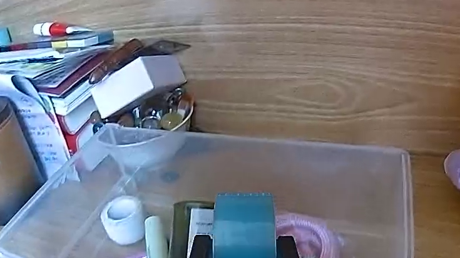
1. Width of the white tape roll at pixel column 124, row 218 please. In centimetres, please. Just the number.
3.7
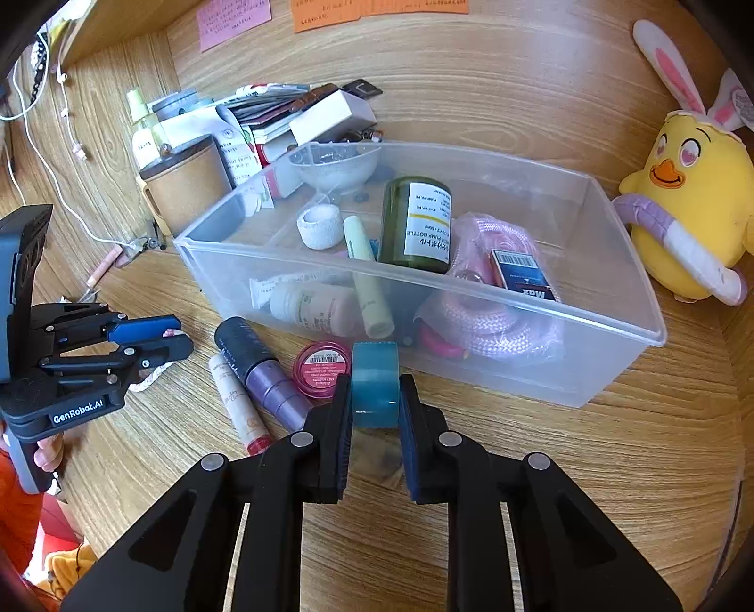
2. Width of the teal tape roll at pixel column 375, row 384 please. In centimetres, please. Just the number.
1.8
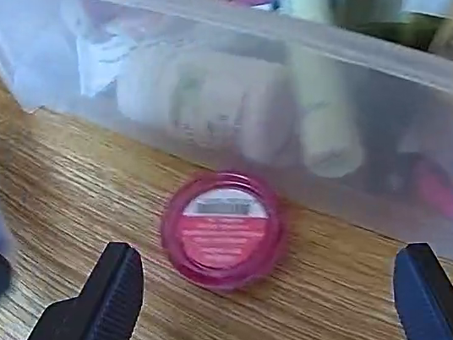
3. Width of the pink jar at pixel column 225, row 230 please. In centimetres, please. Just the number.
3.6
